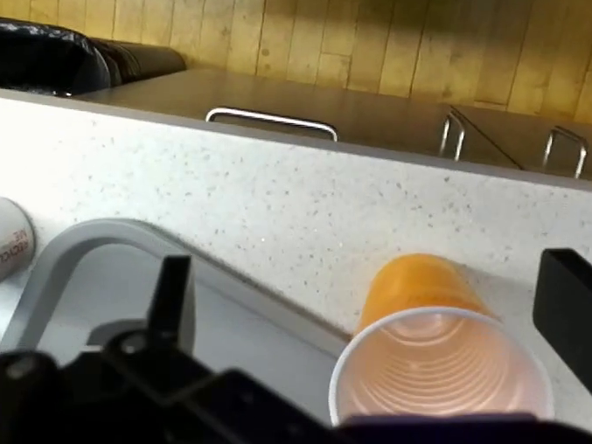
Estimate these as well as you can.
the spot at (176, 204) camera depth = 39.0 cm
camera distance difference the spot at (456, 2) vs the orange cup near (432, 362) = 75.3 cm
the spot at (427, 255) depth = 37.9 cm
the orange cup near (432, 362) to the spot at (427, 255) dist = 6.1 cm
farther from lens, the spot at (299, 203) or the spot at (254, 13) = the spot at (254, 13)
